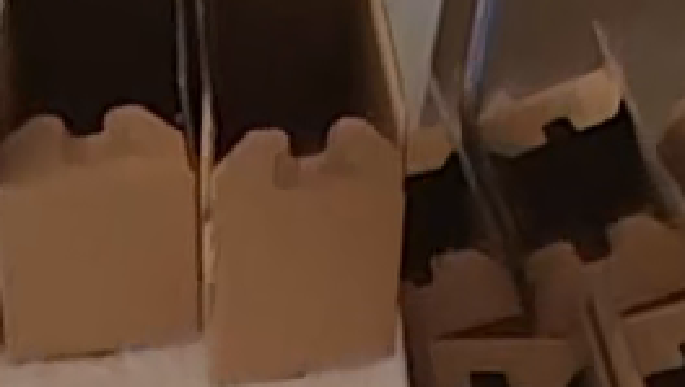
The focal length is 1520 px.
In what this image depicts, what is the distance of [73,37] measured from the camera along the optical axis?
89.6 cm

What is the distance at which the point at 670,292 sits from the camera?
40.02 inches

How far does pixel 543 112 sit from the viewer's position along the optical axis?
1.17 m

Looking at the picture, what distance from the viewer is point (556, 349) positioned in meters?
0.98

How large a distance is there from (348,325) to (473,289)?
22.0 centimetres

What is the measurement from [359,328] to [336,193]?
0.11 m

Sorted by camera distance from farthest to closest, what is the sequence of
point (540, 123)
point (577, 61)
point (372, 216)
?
1. point (577, 61)
2. point (540, 123)
3. point (372, 216)

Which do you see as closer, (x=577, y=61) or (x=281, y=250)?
(x=281, y=250)

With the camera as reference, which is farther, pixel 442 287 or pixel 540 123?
pixel 540 123

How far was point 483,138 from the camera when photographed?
1.17m

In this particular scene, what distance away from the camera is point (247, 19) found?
0.91 meters

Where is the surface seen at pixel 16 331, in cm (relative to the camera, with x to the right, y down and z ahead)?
(-17.8, 7.5, 83.2)

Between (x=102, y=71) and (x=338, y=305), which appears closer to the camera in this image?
(x=338, y=305)

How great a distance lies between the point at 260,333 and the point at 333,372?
0.06 meters

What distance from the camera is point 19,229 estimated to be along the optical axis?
0.79m

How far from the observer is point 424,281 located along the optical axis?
3.393 feet

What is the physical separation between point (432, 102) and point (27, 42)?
365mm

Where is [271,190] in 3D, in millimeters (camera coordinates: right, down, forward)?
(-35, -1, 739)

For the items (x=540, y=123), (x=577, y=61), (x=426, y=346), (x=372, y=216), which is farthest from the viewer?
(x=577, y=61)

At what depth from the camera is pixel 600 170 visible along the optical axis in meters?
1.16

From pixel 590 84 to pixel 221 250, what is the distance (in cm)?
50.4

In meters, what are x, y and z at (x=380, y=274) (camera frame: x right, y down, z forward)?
(0.020, 0.043, 0.805)
